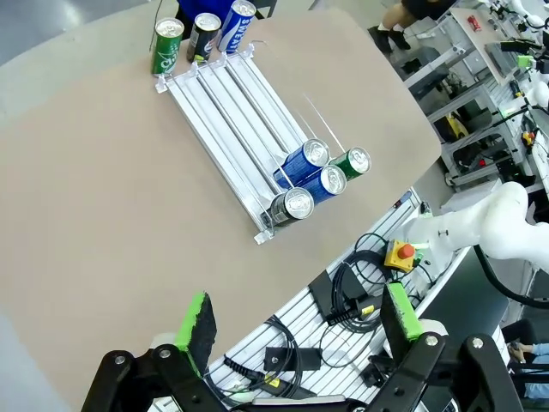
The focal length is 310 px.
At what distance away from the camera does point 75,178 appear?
1.549 ft

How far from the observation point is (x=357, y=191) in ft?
2.335

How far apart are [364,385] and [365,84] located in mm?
866

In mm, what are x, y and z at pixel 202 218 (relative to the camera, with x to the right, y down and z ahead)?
(-131, 15, 555)

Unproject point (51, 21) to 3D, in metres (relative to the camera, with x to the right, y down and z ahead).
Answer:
(-1.371, -1.160, 1.283)

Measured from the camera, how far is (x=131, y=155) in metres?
0.523

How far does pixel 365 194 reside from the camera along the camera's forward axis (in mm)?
721

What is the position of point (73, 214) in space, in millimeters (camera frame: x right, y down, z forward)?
(-348, 7, 461)

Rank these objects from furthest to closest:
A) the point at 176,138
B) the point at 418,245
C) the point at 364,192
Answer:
the point at 418,245 > the point at 364,192 > the point at 176,138

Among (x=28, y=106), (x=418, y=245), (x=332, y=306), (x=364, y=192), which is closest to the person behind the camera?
(x=364, y=192)

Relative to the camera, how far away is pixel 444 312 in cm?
85.4

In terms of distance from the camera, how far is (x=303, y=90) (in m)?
0.713

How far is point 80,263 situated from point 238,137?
38.4 cm

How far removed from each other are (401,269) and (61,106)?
3.052 ft

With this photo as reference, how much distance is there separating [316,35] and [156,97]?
1.636 ft

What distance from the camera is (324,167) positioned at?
0.511m

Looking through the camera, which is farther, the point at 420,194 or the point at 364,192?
the point at 420,194

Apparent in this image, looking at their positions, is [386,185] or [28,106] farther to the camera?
[28,106]

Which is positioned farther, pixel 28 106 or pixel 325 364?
pixel 28 106

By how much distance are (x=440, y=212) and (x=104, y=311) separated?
2337 millimetres

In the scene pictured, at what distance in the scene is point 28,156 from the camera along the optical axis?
439mm

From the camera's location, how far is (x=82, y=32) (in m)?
1.362

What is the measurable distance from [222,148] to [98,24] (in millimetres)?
1617
